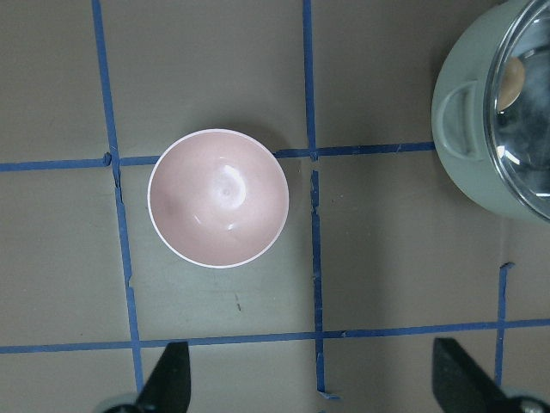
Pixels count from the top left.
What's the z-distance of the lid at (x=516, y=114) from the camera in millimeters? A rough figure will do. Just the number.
439
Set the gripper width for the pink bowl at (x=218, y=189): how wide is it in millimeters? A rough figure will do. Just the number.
150
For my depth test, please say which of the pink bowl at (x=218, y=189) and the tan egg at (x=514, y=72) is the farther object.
pink bowl
